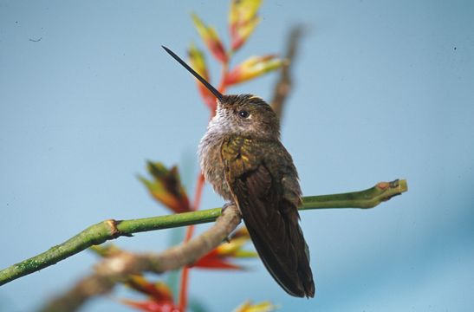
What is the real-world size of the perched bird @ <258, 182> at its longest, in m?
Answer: 0.123 meters
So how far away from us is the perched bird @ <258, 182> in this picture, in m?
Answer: 0.353 meters
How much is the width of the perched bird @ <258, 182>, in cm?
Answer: 3.3 centimeters
